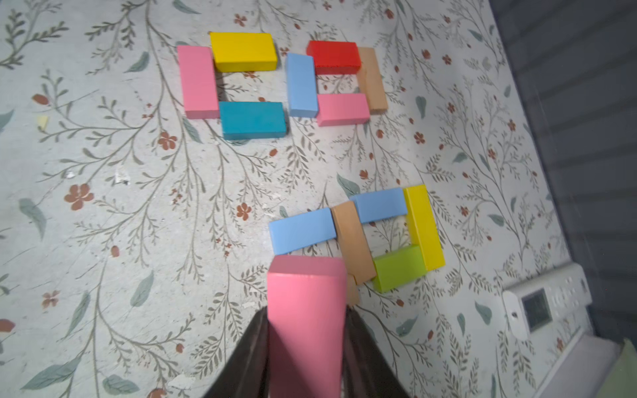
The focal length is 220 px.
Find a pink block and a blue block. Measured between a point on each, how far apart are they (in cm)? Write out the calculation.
Pink block: at (306, 281), depth ≈ 7.7 cm
Blue block: at (299, 231), depth ≈ 20.7 cm
Difference in the image plane ≈ 0.8 cm
Depth difference = 20.7 − 7.7 = 13.0 cm
Distance = √(difference in the image plane² + depth difference²) = √(0.8² + 13.0²) = 13.0 cm
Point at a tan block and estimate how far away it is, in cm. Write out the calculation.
Pixel: (350, 235)
Opposite edges: (340, 247), (366, 239)
Size in pixels = √((366 − 340)² + (247 − 239)²) = 27 px
Physical size ≈ 2.8 cm
Depth = focal length × physical size ÷ size in pixels = 220 × 2.8 ÷ 27 = 22.8 cm
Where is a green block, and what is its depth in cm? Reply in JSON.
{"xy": [399, 266], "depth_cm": 23.4}
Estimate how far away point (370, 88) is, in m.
0.263
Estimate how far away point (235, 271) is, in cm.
19.8
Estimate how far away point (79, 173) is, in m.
0.175
